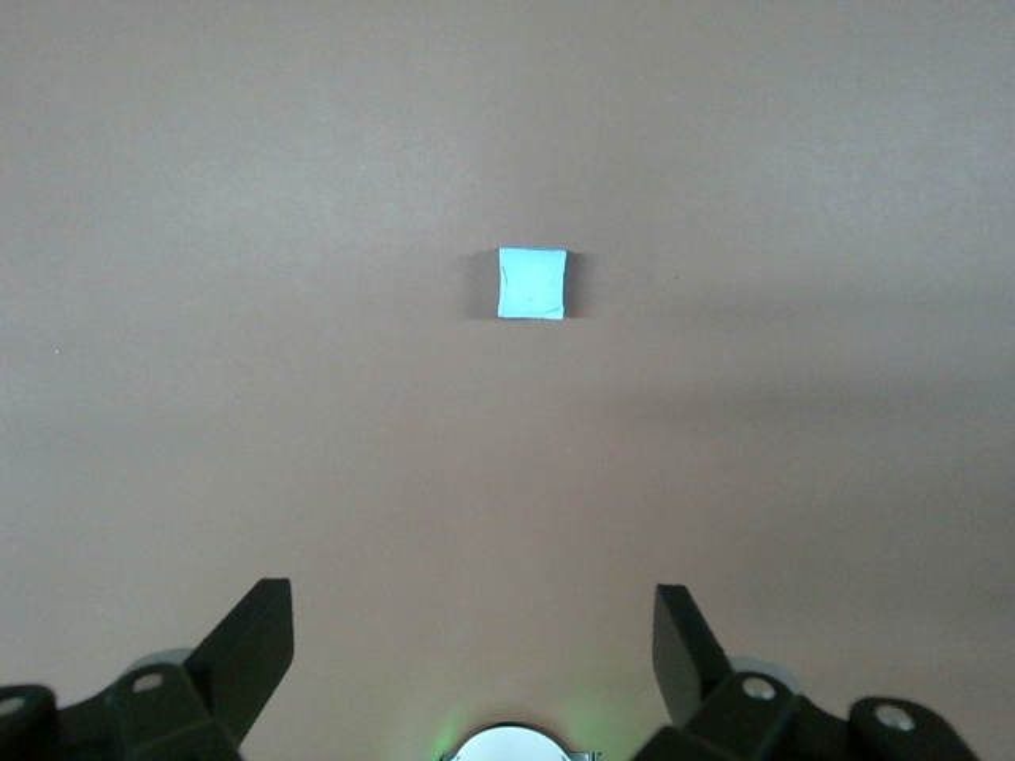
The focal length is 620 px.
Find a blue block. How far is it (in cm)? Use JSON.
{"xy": [530, 270], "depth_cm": 59.1}
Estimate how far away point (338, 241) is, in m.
0.61
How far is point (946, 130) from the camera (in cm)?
55.5
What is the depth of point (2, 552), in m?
0.70
